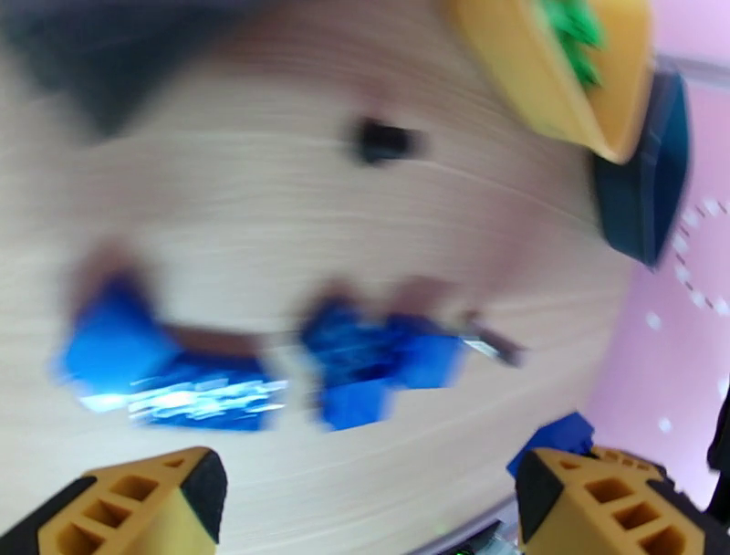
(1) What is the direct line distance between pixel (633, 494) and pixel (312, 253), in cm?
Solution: Approximately 15.8 centimeters.
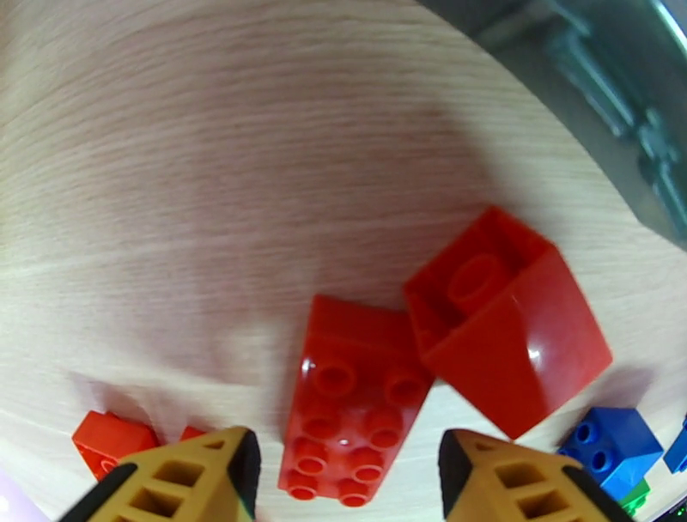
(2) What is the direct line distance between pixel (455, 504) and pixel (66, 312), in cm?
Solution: Approximately 13.7 centimeters.
